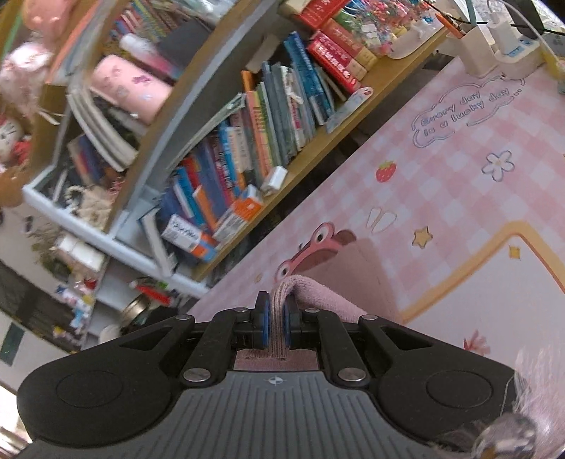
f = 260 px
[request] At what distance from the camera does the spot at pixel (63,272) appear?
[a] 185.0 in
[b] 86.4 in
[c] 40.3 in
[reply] c
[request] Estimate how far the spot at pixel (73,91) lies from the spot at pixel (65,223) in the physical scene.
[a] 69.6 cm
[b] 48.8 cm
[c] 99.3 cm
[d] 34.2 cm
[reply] d
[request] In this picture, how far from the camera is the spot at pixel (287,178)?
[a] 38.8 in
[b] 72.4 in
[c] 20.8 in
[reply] c
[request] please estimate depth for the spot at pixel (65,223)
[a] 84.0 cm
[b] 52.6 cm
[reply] b
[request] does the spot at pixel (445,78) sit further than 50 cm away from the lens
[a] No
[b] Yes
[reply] a
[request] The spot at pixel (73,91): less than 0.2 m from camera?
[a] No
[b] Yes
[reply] a
